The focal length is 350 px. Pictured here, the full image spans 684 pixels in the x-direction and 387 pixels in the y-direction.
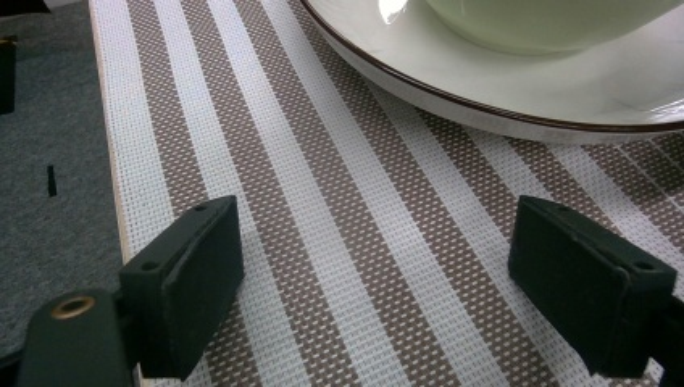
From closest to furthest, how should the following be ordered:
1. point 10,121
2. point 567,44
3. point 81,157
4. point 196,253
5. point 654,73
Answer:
point 196,253
point 567,44
point 654,73
point 81,157
point 10,121

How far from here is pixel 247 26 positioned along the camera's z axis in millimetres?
154

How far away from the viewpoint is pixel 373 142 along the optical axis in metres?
0.124

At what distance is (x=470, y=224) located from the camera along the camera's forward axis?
10.9 centimetres

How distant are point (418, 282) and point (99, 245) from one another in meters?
0.902

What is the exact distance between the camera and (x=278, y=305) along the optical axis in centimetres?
9.7

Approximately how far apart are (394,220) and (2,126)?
129.4 centimetres

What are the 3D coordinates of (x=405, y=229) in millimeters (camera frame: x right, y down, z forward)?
(19, 11, 108)

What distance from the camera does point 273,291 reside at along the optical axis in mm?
99

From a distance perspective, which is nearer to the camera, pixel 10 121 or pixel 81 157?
pixel 81 157

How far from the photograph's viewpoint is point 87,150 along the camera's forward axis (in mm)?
917

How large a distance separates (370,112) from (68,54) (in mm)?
1379

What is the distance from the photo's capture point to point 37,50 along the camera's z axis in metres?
1.114

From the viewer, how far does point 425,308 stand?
9.7 cm

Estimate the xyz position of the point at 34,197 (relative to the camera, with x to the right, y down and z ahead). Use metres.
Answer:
(-0.754, 0.011, 0.849)

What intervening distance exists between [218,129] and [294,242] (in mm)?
53

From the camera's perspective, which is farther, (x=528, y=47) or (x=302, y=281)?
(x=528, y=47)

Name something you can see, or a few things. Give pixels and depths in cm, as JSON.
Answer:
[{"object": "striped placemat", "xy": [339, 242], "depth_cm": 10.6}]
